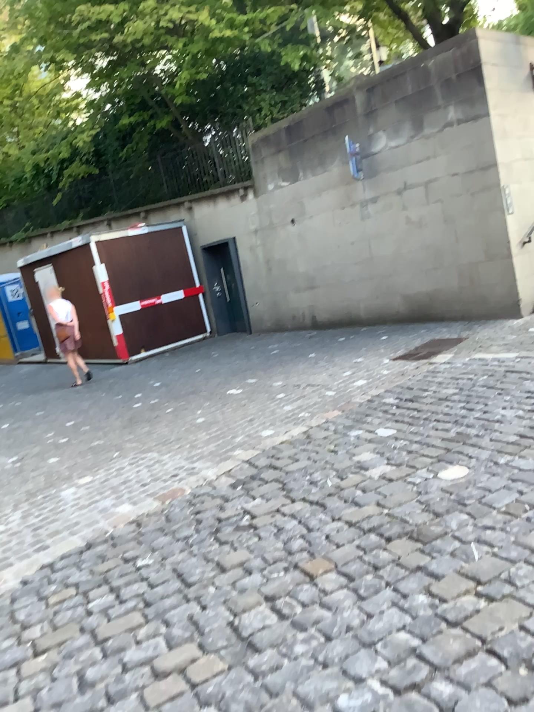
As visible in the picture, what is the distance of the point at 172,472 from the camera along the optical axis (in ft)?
14.4

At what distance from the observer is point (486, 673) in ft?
5.83

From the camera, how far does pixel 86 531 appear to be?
3625mm

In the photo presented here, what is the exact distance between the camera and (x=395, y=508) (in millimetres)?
3008

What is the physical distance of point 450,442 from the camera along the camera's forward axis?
148 inches

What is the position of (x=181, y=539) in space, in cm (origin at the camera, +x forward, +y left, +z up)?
(323, 46, -104)

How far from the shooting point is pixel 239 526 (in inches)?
128

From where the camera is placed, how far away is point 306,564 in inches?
105

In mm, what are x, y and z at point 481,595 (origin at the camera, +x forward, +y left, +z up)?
(2143, -778, -892)

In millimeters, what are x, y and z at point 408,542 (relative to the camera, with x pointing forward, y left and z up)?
(2635, -636, -862)

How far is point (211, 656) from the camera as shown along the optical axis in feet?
7.05

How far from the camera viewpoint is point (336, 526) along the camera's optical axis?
297 centimetres

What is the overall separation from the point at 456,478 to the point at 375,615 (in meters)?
1.23

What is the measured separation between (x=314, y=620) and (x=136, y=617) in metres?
0.79

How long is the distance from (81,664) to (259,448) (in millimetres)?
2448

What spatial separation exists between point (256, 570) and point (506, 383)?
2905mm
